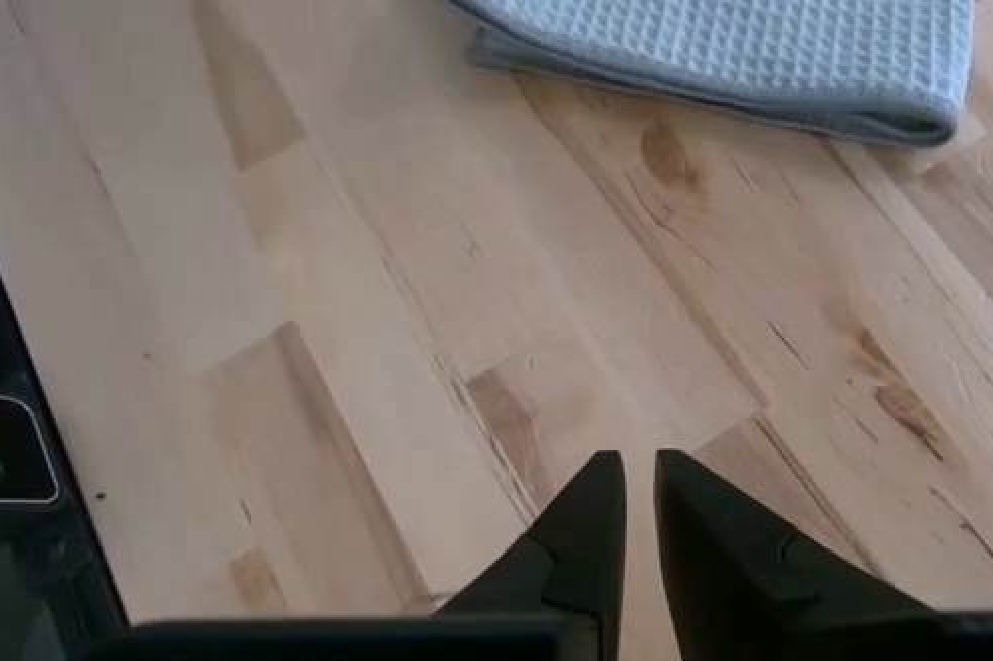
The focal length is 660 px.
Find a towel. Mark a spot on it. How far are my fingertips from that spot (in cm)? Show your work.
Where the fingertips would meet: at (643, 476), depth: about 10.9 cm
Towel: at (774, 49), depth: about 25.1 cm
Ahead = object depth - fingertip depth = 25.1 - 10.9 = 14.2 cm
Right of the fingertips: about 6.5 cm
Down from the fingertips: about -14.0 cm
Total distance = sqrt(ahead^2 + right^2 + down^2) = sqrt(14.2^2 + 6.5^2 + (-14.0)^2) = 21.0 cm
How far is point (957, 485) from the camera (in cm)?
21.3
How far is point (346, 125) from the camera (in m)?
0.268
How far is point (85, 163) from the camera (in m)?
0.273
